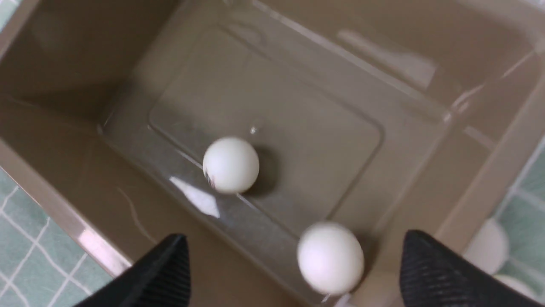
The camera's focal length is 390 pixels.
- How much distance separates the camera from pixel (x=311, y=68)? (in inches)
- 12 in
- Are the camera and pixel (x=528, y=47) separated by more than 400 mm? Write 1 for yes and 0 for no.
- 0
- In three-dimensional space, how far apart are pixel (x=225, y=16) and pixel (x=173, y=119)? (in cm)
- 10 cm
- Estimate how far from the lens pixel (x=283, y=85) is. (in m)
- 0.31 m
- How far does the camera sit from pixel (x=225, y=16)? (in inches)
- 13 in
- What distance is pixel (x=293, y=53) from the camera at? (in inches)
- 12 in
